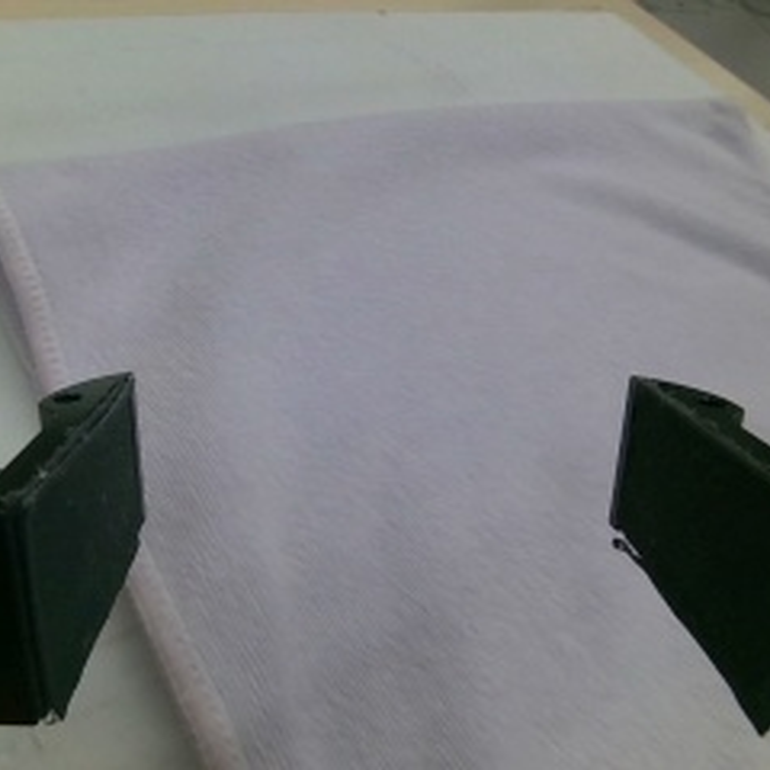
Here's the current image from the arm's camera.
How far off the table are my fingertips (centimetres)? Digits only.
5.8
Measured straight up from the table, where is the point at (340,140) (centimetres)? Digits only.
0.0
